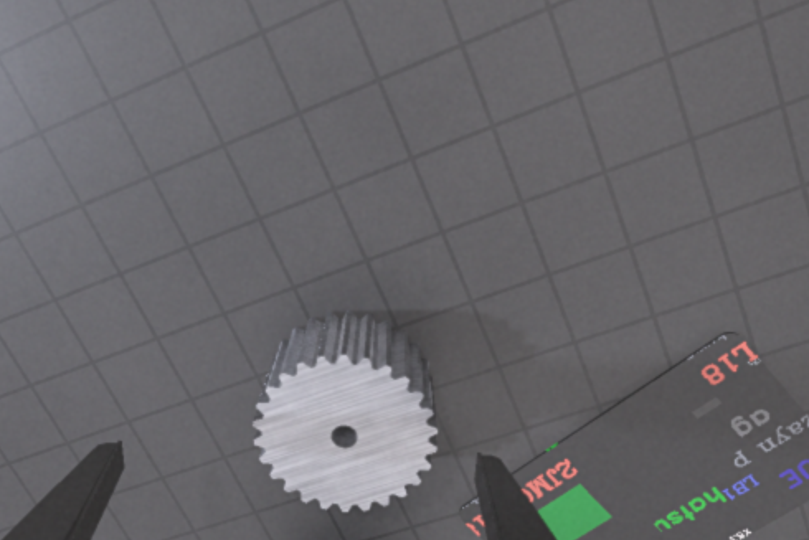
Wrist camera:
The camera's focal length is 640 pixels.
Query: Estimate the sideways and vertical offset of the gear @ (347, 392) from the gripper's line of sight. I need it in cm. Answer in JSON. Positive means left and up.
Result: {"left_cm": -1.0, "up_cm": 1.2}
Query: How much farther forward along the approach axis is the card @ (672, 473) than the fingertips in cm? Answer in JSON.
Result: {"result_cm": 2.1}
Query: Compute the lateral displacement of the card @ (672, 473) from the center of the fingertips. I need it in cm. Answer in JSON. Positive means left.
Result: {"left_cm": -9.4}
